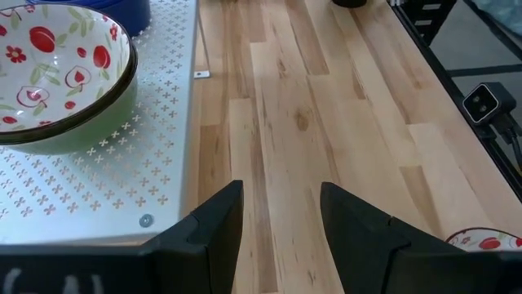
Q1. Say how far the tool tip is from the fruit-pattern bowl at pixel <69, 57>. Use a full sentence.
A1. The straight-line distance between the gripper tips and the fruit-pattern bowl at pixel <69, 57> is 22.7 cm.

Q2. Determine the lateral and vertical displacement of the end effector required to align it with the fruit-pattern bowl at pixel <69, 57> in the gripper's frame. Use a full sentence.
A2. To center the fruit-pattern bowl at pixel <69, 57> on the tool axis, the gripper moves 17.4 cm to the left and 5.3 cm up.

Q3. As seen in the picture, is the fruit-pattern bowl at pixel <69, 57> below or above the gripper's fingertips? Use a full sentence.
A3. The fruit-pattern bowl at pixel <69, 57> appears above the gripper's fingertips in the picture.

